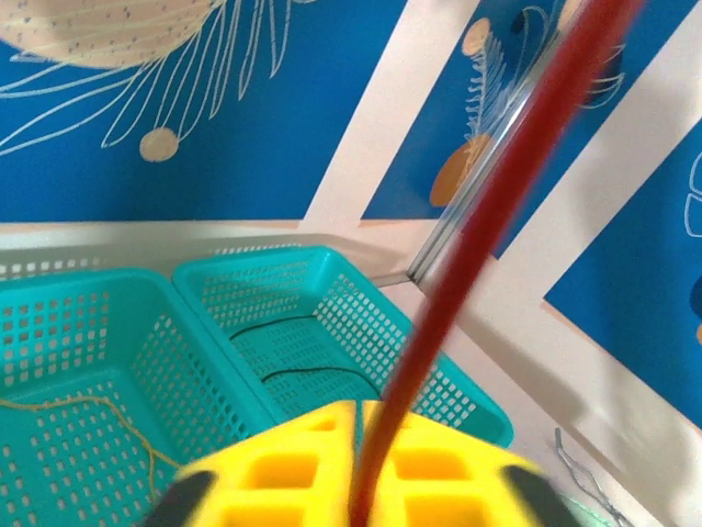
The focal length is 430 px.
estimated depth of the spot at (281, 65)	0.429 m
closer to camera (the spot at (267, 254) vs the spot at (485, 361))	the spot at (267, 254)
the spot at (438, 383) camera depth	0.536 m
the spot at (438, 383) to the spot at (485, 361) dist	0.280 m
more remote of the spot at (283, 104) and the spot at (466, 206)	the spot at (466, 206)
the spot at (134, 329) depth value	0.422 m
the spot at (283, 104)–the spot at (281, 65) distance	0.044 m
